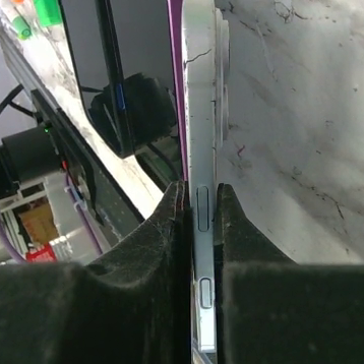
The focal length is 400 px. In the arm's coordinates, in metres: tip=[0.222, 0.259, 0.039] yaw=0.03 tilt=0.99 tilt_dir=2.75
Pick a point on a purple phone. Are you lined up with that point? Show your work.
Purple phone: pixel (138, 45)
Where the gripper would land if lowered vertically: (259, 167)
Offset right in the picture ≈ -0.077 m
Offset up in the picture ≈ 0.035 m
Picture right, in the arm's axes = (cos(yaw), sin(yaw)) = (cos(0.03), sin(0.03)) = (1.000, 0.030)
Picture up, in the arm's axes = (-sin(yaw), cos(yaw)) = (-0.030, 1.000)
Move = offset right × picture right + offset up × picture up = -0.077 × (1.000, 0.030) + 0.035 × (-0.030, 1.000) = (-0.078, 0.033) m
New position = tip + move = (0.222, 0.259) + (-0.078, 0.033) = (0.144, 0.292) m
Length of the move = √((-0.078)² + 0.033²) = 0.085 m
Lined up (within 0.02 m)? 0.085 ≥ 0.02, so no
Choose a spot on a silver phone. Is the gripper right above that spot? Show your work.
Silver phone: pixel (200, 96)
Where the gripper would land if lowered vertically: (259, 167)
Offset right in the picture ≈ 0.029 m, ignoring height (the point only appears left of the landing spot because of the viewpoint)
Offset up in the picture ≈ 0.053 m
Picture right, in the arm's axes = (cos(yaw), sin(yaw)) = (cos(0.03), sin(0.03)) = (1.000, 0.030)
Picture up, in the arm's axes = (-sin(yaw), cos(yaw)) = (-0.030, 1.000)
Move = offset right × picture right + offset up × picture up = 0.029 × (1.000, 0.030) + 0.053 × (-0.030, 1.000) = (0.027, 0.054) m
New position = tip + move = (0.222, 0.259) + (0.027, 0.054) = (0.249, 0.313) m
Length of the move = √(0.027² + 0.054²) = 0.060 m
Lined up (within 0.02 m)? 0.060 ≥ 0.02, so no
